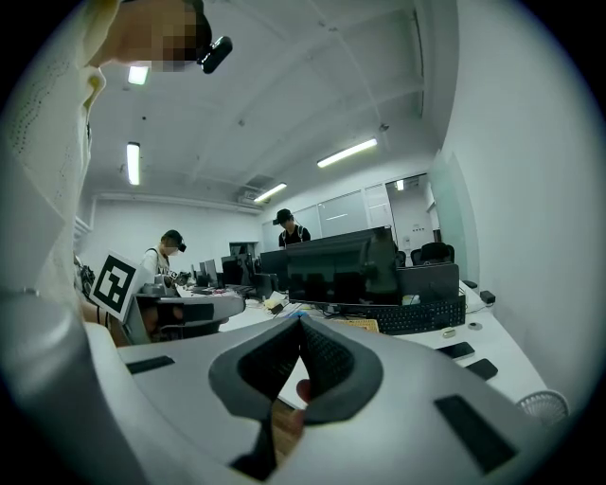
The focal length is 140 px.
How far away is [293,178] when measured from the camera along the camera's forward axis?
12.587ft

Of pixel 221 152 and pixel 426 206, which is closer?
pixel 426 206

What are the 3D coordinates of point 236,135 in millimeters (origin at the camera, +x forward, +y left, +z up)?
(2190, 1261, 2057)

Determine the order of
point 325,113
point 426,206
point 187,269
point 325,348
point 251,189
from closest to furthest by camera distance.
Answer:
1. point 325,348
2. point 325,113
3. point 426,206
4. point 187,269
5. point 251,189

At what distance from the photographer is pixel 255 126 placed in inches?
82.39

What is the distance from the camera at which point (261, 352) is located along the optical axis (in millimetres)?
63

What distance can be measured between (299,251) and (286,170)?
3.578 meters

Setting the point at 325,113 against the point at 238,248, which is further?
the point at 238,248

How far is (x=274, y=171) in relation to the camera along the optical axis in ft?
11.924

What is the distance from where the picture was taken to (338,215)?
10.526 feet

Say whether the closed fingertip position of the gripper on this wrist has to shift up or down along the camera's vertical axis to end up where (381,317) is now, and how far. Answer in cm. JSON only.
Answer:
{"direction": "down", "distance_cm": 24.9}

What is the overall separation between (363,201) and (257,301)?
2751mm

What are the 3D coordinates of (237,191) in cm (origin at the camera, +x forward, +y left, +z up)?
(428.5, 214.1, 171.3)

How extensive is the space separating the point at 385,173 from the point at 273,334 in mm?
3290

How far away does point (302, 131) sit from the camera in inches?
94.45

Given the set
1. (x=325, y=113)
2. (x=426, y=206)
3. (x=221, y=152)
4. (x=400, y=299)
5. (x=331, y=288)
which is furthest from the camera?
(x=221, y=152)

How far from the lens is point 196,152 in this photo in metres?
2.267

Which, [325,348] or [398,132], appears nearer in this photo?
[325,348]

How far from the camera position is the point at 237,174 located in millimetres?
3416

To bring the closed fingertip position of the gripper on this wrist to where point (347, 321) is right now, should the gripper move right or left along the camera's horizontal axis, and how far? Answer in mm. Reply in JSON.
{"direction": "right", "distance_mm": 185}

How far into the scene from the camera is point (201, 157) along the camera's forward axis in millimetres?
2390

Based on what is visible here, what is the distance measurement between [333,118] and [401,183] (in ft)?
6.019

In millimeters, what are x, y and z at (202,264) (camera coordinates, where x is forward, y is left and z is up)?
(3065, 2459, -503)

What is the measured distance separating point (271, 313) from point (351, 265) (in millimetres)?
662

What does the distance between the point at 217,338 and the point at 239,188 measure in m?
4.817

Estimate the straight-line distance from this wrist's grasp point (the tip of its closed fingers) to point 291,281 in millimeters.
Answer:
785

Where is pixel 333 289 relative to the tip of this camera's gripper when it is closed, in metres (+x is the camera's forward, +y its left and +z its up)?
(0.593, -0.165, -0.177)
